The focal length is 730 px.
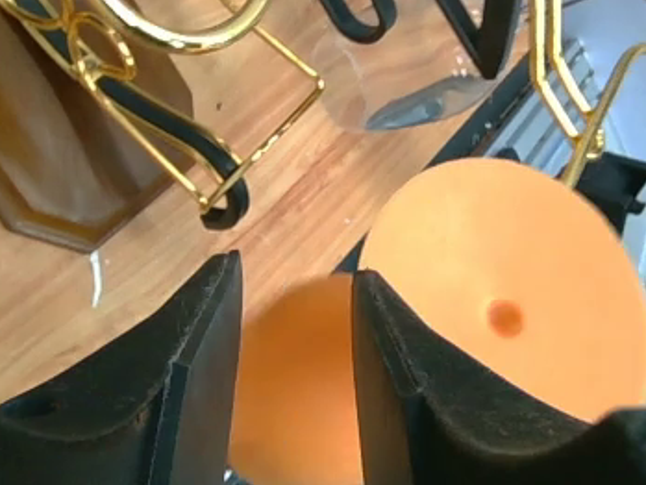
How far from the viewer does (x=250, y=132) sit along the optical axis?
481 millimetres

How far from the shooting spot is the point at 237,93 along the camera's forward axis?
47.5cm

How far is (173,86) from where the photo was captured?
0.430m

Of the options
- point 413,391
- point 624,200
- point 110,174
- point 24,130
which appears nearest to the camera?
point 413,391

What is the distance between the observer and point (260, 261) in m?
0.482

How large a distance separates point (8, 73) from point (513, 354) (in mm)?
299

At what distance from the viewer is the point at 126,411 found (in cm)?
7.0

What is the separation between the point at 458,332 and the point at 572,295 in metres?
0.029

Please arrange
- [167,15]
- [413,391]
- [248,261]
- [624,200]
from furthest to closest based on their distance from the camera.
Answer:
[624,200] → [248,261] → [167,15] → [413,391]

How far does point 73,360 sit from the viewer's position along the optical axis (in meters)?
0.391

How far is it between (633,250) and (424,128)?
19.4 centimetres

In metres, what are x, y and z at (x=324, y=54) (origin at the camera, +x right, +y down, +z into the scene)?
(0.001, -0.139, 0.527)

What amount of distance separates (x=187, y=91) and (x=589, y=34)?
21.17 inches

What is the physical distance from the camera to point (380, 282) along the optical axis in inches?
4.89

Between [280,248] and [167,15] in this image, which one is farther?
[280,248]

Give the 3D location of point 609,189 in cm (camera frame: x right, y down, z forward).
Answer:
(20.7, -3.9, 52.7)

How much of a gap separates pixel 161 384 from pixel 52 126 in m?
0.324

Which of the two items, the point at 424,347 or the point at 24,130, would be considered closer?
the point at 424,347

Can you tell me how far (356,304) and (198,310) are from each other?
27 mm

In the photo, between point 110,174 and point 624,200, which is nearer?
point 110,174

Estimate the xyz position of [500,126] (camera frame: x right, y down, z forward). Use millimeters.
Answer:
(170, -112, 695)

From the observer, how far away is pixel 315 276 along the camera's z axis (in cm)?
51.8

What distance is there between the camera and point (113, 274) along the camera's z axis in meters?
0.409
